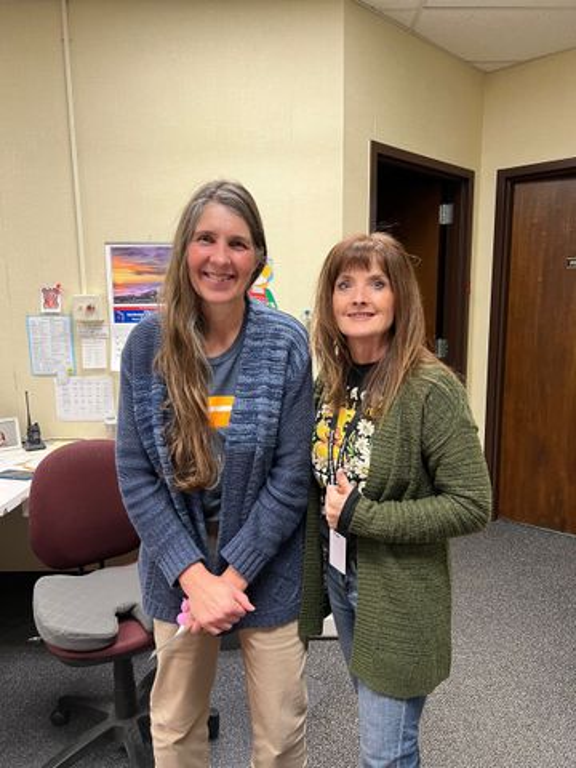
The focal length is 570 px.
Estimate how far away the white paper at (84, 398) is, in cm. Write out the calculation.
Edges: (55, 398), (113, 398)
Physical size ≈ 26.4 cm
Apparent size = 113 - 55 = 58 px
Distance from the camera = focal length × physical size / apparent size = 570 × 26.4 / 58 = 259.4 cm
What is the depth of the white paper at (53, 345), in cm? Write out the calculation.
Edges: (50, 314), (50, 377)
Physical size ≈ 27.5 cm
Apparent size = 377 - 314 = 63 px
Distance from the camera = focal length × physical size / apparent size = 570 × 27.5 / 63 = 248.8 cm
